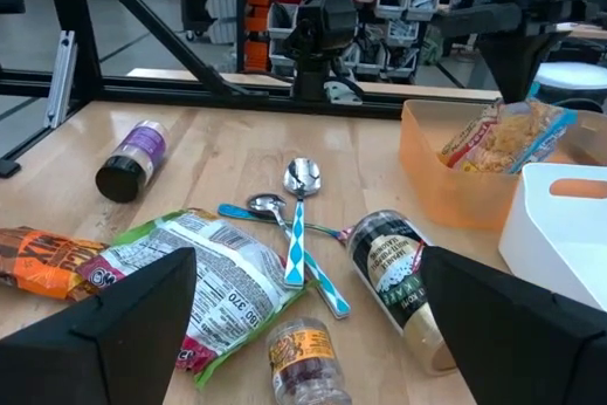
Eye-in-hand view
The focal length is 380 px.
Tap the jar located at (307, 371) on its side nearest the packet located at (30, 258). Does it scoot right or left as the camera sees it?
right

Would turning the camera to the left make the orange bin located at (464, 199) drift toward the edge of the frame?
yes

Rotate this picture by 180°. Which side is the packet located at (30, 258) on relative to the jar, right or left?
right

